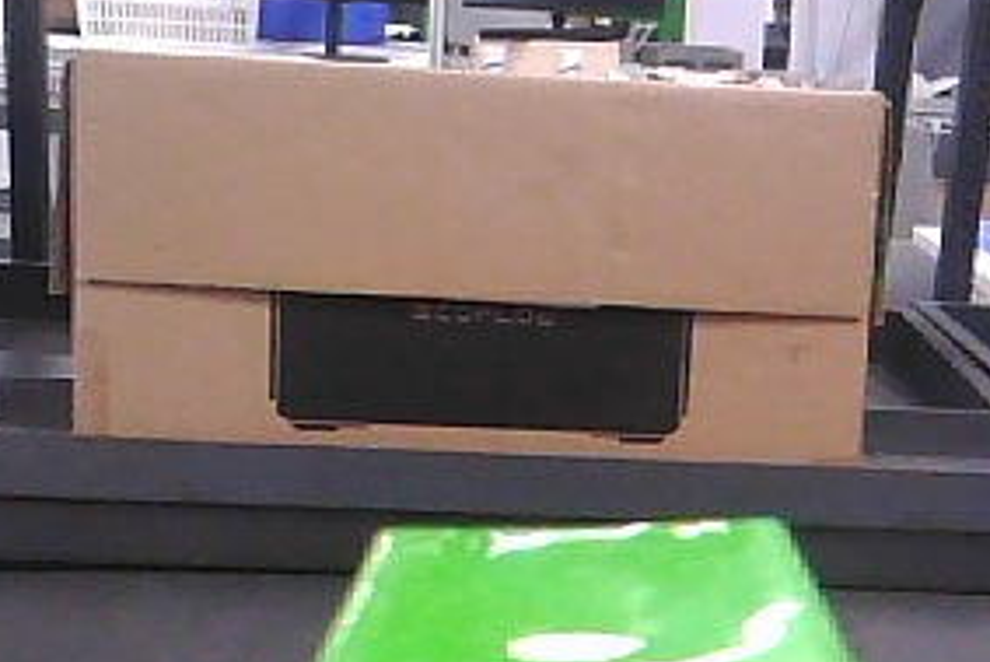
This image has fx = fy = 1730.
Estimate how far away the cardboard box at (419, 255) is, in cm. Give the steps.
Physical size ≈ 44.7 cm
Edge pixels: (73, 242), (870, 273)
Apparent size = sqrt((870 - 73)^2 + (273 - 242)^2) = 798 px
Depth = focal length * physical size / apparent size = 1730 * 44.7 / 798 = 96.9 cm
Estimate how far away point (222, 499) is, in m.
0.98
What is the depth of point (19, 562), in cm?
99.2
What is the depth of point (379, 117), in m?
0.96
